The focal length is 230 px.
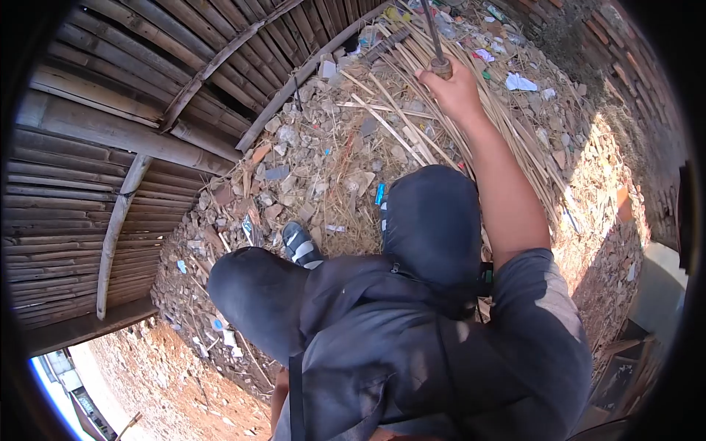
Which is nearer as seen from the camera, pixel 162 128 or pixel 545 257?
pixel 545 257

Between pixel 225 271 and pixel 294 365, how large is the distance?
22.5 centimetres

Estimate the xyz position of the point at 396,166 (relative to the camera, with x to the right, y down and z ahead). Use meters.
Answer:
(0.157, -0.173, 0.749)

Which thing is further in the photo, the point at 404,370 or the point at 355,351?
the point at 355,351

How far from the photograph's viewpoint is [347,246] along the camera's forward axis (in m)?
0.720

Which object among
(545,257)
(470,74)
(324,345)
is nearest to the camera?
(545,257)

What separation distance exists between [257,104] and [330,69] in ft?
0.993

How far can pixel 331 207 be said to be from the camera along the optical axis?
2.363 feet

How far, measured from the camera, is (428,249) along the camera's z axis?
0.357 meters

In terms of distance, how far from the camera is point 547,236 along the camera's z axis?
0.804 ft

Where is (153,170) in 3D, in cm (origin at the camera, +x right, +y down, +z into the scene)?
(-66.0, -15.9, 53.5)

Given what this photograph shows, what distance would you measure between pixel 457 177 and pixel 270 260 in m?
0.381

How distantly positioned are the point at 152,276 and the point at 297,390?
3.512ft

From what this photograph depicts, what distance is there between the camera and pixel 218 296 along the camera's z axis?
36.8 cm

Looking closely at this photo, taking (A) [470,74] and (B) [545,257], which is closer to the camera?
(B) [545,257]

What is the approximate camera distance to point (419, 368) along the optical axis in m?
0.195

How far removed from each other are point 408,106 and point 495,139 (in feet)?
1.776

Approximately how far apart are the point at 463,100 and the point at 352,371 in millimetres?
396

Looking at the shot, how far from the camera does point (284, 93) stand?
0.695m

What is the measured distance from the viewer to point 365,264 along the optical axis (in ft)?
1.195

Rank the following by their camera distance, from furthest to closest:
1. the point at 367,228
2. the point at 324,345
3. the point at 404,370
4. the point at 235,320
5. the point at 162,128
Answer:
the point at 367,228 > the point at 162,128 > the point at 235,320 > the point at 324,345 > the point at 404,370

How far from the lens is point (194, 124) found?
0.514 m

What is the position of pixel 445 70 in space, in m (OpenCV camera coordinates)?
(0.138, -0.213, 0.256)
